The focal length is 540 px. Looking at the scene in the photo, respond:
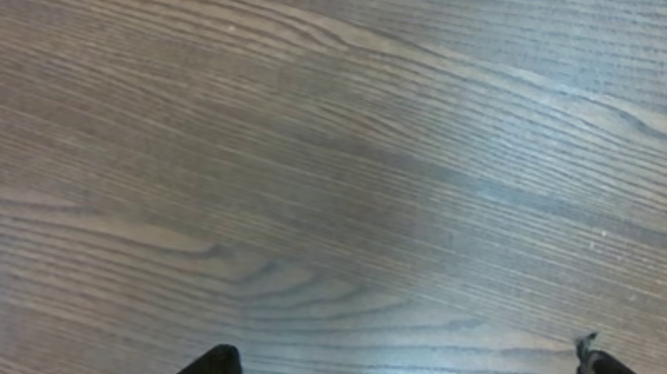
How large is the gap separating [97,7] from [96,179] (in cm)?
11.1

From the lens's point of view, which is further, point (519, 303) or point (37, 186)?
point (37, 186)

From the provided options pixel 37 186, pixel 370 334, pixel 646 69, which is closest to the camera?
pixel 646 69

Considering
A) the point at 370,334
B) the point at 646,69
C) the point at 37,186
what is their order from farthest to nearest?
1. the point at 37,186
2. the point at 370,334
3. the point at 646,69

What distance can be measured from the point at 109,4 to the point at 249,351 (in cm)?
24.5

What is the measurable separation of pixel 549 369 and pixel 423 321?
0.09 m

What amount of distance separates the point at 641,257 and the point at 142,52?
0.35m

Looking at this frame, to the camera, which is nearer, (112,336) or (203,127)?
(203,127)

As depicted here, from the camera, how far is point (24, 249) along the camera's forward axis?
0.40m

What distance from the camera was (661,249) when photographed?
0.33 metres

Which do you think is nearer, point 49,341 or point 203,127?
point 203,127

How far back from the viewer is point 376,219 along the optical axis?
357 millimetres

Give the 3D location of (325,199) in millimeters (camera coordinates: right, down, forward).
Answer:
(-4, 8, 361)

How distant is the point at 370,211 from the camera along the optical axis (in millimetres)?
357

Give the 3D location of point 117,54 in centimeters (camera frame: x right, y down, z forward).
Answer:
(-13.6, -8.5, 37.1)

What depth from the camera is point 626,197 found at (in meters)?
0.33

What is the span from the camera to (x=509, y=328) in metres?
0.35

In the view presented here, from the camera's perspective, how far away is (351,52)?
13.63 inches

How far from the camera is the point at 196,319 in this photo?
38.6 cm

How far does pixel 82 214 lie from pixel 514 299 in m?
0.29

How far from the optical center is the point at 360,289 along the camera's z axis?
1.196 feet

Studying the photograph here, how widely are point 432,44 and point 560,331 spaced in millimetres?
208

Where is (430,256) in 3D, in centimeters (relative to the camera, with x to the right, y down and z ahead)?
(6.5, 4.6, 35.4)
